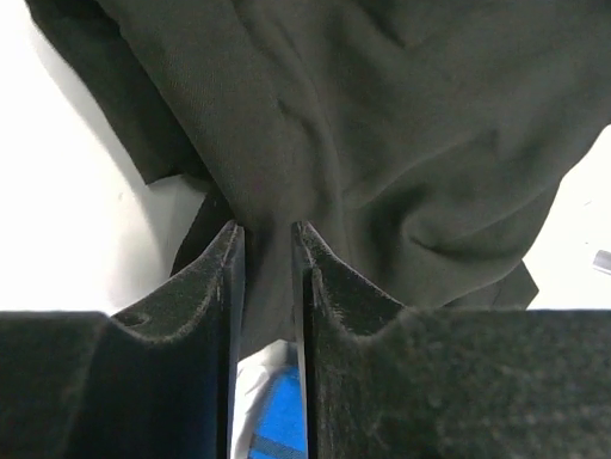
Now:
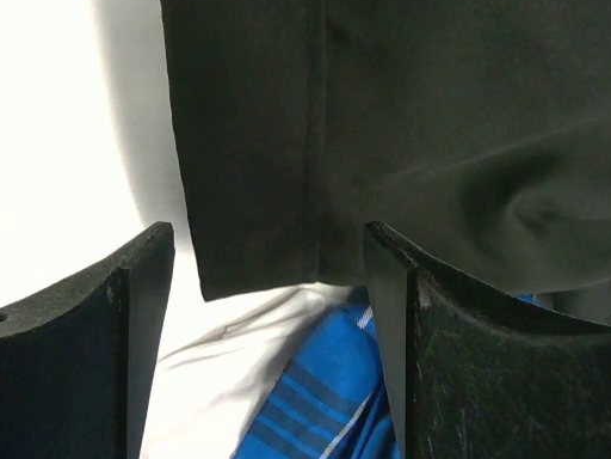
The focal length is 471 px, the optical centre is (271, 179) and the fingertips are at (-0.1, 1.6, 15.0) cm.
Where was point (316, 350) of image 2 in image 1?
[273, 416]
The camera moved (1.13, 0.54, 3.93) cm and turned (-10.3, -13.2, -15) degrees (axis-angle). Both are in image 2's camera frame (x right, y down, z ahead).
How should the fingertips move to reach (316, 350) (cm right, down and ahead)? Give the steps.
Same point in image 1: (273, 416)
Lens distortion: too large to triangulate
Depth ≈ 21.1 cm
Right of the camera = (x - centre x) · depth / focal length = (316 - 271) · 21.1 / 471 = 2.0 cm
Down from the camera = (y - centre y) · depth / focal length = (350 - 179) · 21.1 / 471 = 7.7 cm
Offset = (right, down, depth) - fingertips = (2.0, 7.7, 21.1) - (-0.1, 1.6, 15.0) = (2.1, 6.1, 6.1) cm
If I closed now, would that point be between the fingertips? no
